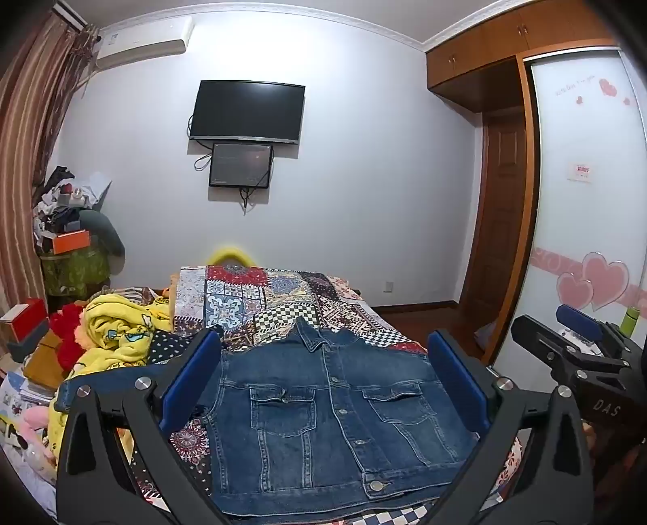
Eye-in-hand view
**distance from camera to the patchwork bedspread at (259,299) in meters?**
about 0.85 meters

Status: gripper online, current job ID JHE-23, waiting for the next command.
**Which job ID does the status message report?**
Job ID JHE-23

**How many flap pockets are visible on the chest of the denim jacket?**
There are two flap pockets.

**i need the depth for the blue denim jacket at (332,420)
Report lengths in meters.**
about 0.36 meters

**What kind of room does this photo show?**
It shows a bedroom.

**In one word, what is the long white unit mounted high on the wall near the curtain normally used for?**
Cooling

